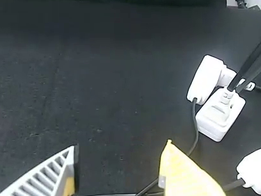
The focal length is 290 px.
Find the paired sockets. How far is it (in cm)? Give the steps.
Location: (221, 116)
Endpoints: (205, 103), (233, 123)
Size in pixels = sqrt((233 - 205)^2 + (123 - 103)^2) = 34 px
Physical size: about 3.0 cm
Depth = focal length * physical size / size in pixels = 290 * 3.0 / 34 = 25.6 cm
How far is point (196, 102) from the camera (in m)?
0.290
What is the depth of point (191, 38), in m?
0.375
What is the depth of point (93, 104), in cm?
29.4
